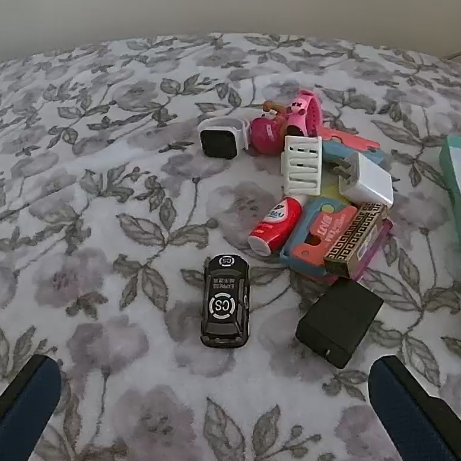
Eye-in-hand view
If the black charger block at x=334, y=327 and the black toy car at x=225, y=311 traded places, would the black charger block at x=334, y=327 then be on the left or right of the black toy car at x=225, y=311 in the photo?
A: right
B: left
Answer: B: left
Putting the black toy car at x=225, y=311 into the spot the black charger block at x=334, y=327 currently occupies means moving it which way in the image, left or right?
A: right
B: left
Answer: A: right
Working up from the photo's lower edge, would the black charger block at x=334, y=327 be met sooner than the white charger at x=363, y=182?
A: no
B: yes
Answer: B: yes
